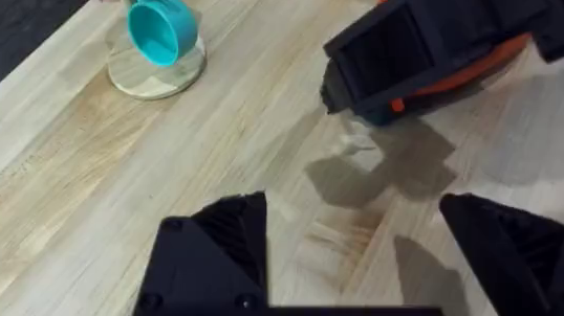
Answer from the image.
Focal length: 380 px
Need depth of the round wooden coaster at (149,77) from the camera. Round it.
15 inches
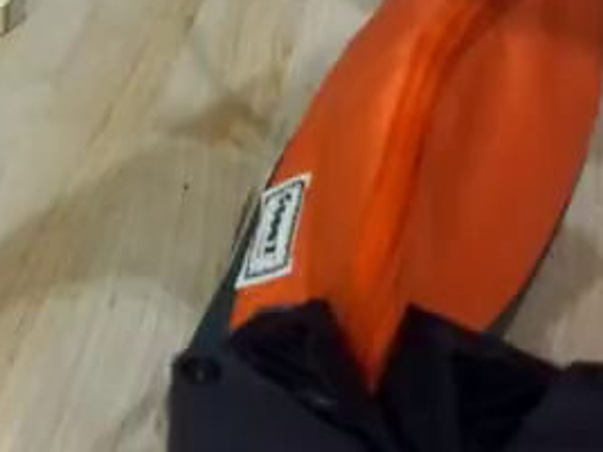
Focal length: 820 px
Need depth of the surface at (52,264) from the camera. Round it.
11 inches
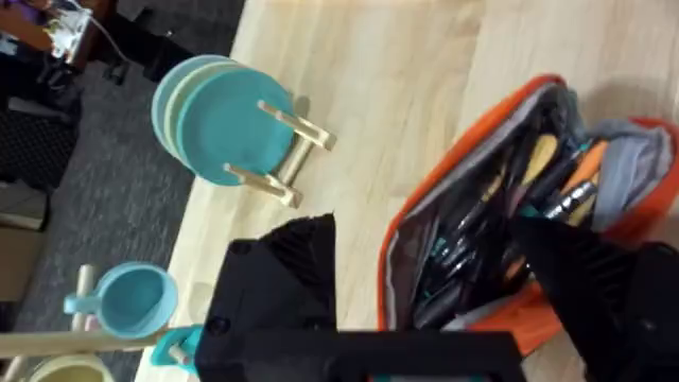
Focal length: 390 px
Need depth of the teal mug at (128,297) from the camera. Round it.
12 inches
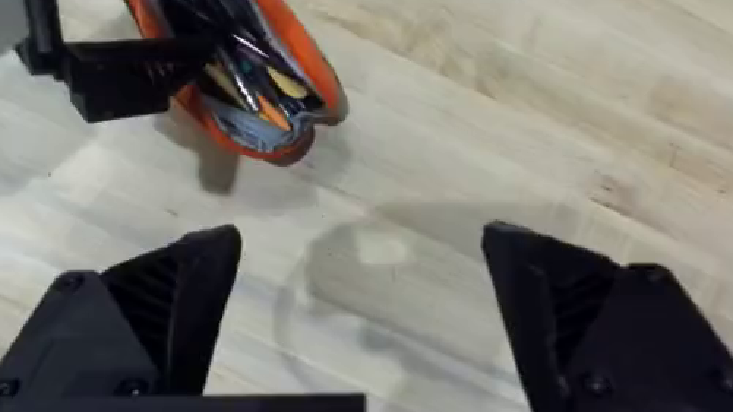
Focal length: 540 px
Need depth of the bag at (234,53) from the camera. Round it.
17 inches
